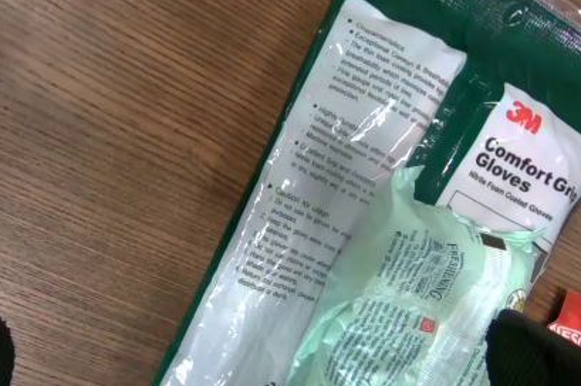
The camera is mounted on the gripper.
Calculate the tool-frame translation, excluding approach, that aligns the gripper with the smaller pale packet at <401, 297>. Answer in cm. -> Go 4.9 cm right and 3.0 cm down.
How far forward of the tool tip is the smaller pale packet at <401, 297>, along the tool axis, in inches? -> 1.9 in ahead.
